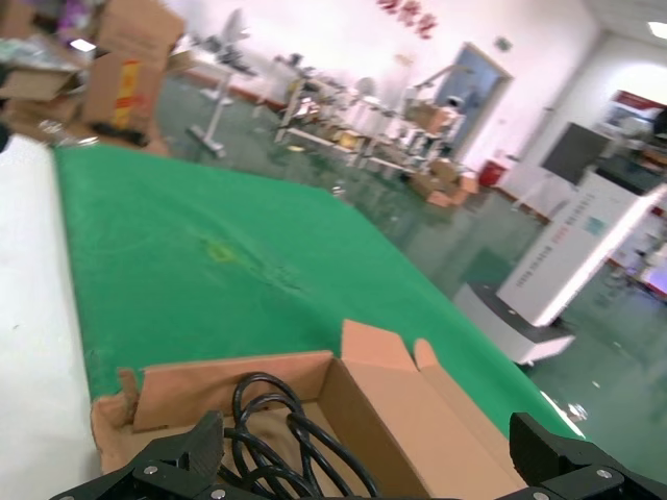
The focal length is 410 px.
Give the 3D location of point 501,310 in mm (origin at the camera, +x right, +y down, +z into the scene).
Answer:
(902, 318, 2211)

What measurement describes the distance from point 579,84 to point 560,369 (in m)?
5.06

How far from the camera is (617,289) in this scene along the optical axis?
4.97 metres

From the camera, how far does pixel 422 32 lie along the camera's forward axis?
15.740 ft

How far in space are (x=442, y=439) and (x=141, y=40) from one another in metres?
1.70

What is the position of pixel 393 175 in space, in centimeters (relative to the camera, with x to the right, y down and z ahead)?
(72.2, -96.5, 512.3)

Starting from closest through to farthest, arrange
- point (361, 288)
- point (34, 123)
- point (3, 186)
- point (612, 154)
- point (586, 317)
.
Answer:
1. point (3, 186)
2. point (361, 288)
3. point (34, 123)
4. point (612, 154)
5. point (586, 317)

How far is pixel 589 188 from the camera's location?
2.06 meters

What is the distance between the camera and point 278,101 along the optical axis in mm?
4644

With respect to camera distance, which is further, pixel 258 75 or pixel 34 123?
pixel 258 75

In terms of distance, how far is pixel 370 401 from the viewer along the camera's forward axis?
359mm

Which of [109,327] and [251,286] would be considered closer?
[109,327]

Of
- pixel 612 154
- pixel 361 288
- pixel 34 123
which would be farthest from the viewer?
pixel 612 154

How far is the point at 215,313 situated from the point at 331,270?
24.4cm

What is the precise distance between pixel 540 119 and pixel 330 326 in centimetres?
695.4

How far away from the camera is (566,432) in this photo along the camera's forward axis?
0.54 metres

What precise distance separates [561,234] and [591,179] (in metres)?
0.31

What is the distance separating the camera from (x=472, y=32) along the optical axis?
5052mm

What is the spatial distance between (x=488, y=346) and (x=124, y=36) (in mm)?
1604

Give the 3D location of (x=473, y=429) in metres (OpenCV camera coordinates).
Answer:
(0.160, 0.206, 0.471)

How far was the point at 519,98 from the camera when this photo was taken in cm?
591.8

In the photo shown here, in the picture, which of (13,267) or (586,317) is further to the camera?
(586,317)

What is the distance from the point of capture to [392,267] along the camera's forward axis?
767 mm
